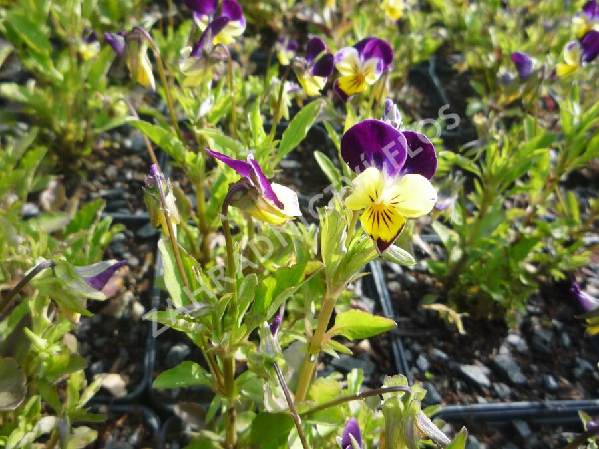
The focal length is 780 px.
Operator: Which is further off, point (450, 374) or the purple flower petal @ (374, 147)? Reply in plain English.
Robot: The more distant is point (450, 374).
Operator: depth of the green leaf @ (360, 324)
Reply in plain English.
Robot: I'd say 23.4 centimetres.
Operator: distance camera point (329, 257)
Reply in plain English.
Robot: I'd say 22.1 centimetres.
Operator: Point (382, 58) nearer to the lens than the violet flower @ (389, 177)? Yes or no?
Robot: no
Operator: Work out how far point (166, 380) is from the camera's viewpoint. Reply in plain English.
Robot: 23.8 centimetres from the camera.
